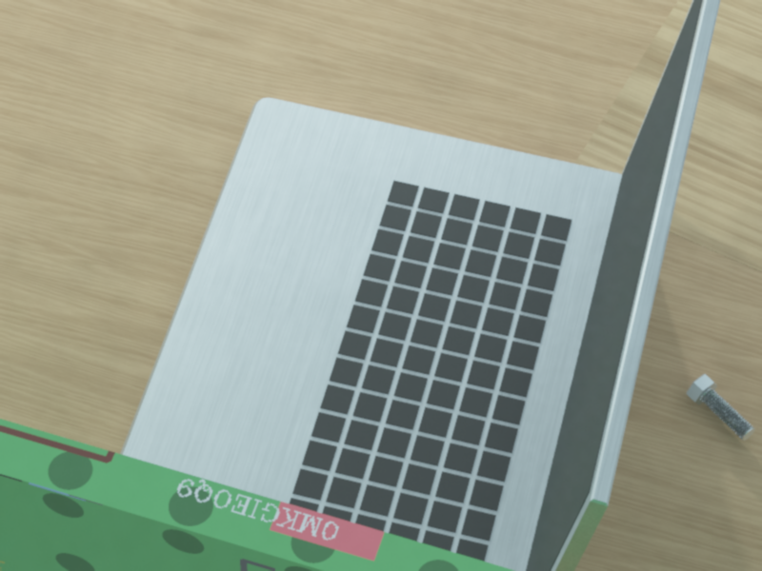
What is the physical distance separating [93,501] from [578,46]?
28.67 inches

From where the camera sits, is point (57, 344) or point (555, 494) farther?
point (57, 344)

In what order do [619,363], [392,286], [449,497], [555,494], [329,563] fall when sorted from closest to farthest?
[329,563] → [619,363] → [555,494] → [449,497] → [392,286]

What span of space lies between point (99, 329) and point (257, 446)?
0.128 meters

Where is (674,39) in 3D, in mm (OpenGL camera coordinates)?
(191, 160, -1356)

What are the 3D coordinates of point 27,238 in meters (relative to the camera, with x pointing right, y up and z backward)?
(-0.213, 0.028, -1.252)

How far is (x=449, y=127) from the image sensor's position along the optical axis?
51.55 inches

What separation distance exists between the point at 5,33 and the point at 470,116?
1.002 feet

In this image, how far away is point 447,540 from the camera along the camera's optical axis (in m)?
1.128

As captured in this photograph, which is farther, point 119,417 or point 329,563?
point 119,417

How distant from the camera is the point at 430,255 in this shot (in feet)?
4.056

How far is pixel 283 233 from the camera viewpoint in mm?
1244

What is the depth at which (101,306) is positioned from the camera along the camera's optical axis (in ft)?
4.019

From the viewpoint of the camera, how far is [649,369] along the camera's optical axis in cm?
121.0

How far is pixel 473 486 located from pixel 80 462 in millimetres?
470

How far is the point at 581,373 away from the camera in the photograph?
1.131m

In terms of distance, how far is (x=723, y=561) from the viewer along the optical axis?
1.140 metres
